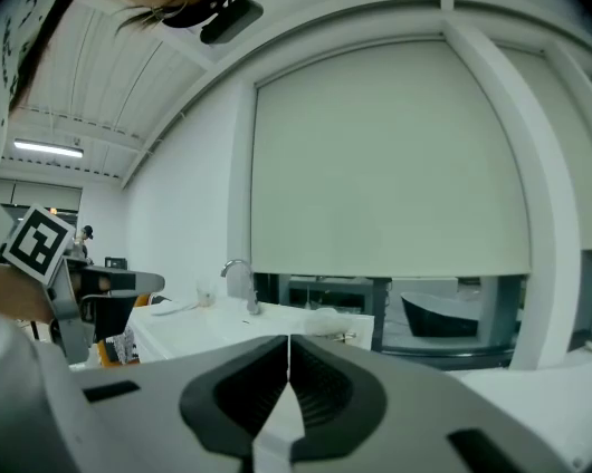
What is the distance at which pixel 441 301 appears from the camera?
1.14m

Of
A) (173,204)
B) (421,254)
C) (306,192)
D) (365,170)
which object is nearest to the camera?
(421,254)

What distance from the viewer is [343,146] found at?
2.796 ft

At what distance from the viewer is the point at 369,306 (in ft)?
3.99

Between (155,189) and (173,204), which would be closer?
(173,204)

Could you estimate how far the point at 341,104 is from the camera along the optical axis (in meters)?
0.88

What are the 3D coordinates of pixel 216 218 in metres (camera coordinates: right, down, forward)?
(-0.501, -0.121, 0.997)

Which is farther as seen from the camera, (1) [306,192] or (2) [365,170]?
(1) [306,192]

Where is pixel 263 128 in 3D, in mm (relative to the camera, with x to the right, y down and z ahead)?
(-238, -804, 1133)

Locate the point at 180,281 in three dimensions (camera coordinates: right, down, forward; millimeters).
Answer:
(-933, 354, 1162)

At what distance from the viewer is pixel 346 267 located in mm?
792

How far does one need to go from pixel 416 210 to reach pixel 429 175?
0.18 m

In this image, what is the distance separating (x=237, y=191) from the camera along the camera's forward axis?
1.03m

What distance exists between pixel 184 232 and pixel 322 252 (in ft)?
3.47

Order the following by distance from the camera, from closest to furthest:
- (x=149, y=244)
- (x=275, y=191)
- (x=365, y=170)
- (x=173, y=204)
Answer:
1. (x=365, y=170)
2. (x=275, y=191)
3. (x=173, y=204)
4. (x=149, y=244)

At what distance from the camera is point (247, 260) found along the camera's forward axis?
105.8cm

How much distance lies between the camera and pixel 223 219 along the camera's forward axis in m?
0.96

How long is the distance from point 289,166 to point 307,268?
0.61 metres

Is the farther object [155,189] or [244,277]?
[155,189]

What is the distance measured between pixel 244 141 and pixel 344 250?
100.9 centimetres

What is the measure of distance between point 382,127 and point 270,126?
747 millimetres

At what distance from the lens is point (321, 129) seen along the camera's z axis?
92.1 cm

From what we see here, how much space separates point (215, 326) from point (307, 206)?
2.579 ft
